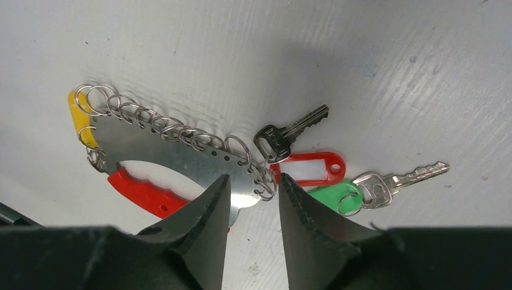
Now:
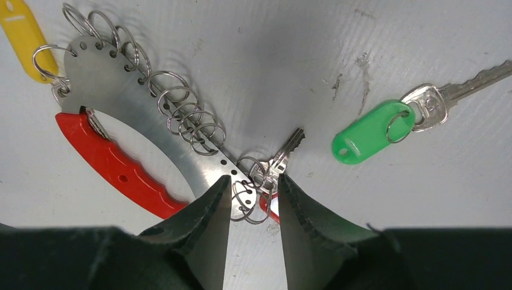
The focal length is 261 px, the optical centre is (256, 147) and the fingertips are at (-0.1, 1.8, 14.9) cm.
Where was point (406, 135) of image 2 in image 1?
[357, 211]
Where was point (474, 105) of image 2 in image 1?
[416, 193]
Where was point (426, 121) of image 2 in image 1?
[374, 201]
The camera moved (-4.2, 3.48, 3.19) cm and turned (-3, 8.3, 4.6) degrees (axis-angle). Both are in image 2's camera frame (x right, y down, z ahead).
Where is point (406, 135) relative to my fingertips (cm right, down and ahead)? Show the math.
Same point in image 1: (357, 211)
Lens distortion: small
Without the rotation = (357, 211) rotated by (3, -8.3, -4.6) degrees = (319, 188)
Disparity in x = 319 − 406 = -87 px
Pixels from centre = 319 − 256 = 63 px
Depth = (focal length × move right − pixels from centre × move ahead) ÷ disparity = (261 × (-4.2) − 63 × 3.19) ÷ (-87) = (-1096.2 − 200.97) ÷ (-87) = -1297.17 ÷ (-87) = 14.9 cm
Right of the camera = (x − centre x) × depth ÷ focal length = (406 − 256) × 14.9 ÷ 261 = 8.6 cm
Down from the camera = (y − centre y) × depth ÷ focal length = (135 − 147) × 14.9 ÷ 261 = -0.7 cm
From the fingertips = (right, down, depth) − fingertips = (8.6, -0.7, 14.9) − (-0.1, 1.8, 14.9) = (8.7, -2.5, 0.0) cm
Between the fingers? no
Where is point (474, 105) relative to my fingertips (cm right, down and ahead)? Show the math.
Same point in image 1: (416, 193)
Lens distortion: small
Without the rotation = (416, 193) rotated by (3, -8.3, -4.6) degrees = (369, 166)
Disparity in x = 369 − 474 = -105 px
Pixels from centre = 369 − 256 = 113 px
Depth = (focal length × move right − pixels from centre × move ahead) ÷ disparity = (261 × (-4.2) − 113 × 3.19) ÷ (-105) = (-1096.2 − 360.47) ÷ (-105) = -1456.67 ÷ (-105) = 13.9 cm
Right of the camera ≈ 11.8 cm
Down from the camera ≈ -2.3 cm
From the fingertips = (right, down, depth) − fingertips = (11.8, -2.3, 13.9) − (-0.1, 1.8, 14.9) = (11.9, -4.1, -1.0) cm
Between the fingers? no
